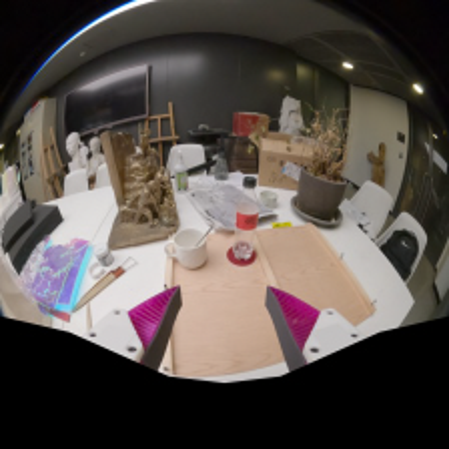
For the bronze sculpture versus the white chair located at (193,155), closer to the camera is the bronze sculpture.
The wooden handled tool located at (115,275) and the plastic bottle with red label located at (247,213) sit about 42 centimeters from each other.
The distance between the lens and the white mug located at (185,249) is 42 centimeters.
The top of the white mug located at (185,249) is 9 centimeters above the table.
